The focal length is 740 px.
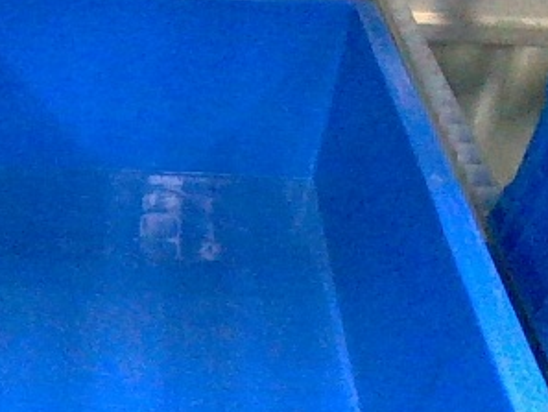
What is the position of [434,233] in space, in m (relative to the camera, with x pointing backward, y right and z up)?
(-0.404, 0.083, -0.015)

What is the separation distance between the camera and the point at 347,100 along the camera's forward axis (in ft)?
2.041

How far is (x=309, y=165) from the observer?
2.309 feet

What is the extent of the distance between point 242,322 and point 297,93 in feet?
0.719

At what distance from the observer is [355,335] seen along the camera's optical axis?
52.8 cm

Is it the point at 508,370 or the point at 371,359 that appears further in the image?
the point at 371,359

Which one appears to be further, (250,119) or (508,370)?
(250,119)

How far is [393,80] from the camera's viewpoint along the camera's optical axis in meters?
0.532

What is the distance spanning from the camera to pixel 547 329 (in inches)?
22.40

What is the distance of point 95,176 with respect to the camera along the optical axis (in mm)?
694

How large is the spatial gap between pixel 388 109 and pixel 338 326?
164mm

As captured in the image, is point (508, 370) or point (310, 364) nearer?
point (508, 370)

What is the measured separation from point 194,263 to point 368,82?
0.641ft

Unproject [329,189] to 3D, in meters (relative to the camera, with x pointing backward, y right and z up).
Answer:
(-0.643, 0.045, 0.013)

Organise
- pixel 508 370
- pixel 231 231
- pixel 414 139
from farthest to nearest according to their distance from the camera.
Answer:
pixel 231 231 > pixel 414 139 > pixel 508 370

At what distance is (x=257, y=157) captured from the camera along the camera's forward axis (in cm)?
69.4

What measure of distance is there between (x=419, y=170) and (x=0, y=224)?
0.366 m

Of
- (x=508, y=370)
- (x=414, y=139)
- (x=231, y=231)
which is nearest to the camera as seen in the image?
(x=508, y=370)

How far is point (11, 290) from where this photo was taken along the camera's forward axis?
21.76 inches

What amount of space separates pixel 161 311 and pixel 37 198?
0.183 meters

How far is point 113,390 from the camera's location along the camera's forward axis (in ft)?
1.602

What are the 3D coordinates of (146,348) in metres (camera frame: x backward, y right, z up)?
(-0.525, -0.092, -0.103)

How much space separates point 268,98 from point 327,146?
67 mm
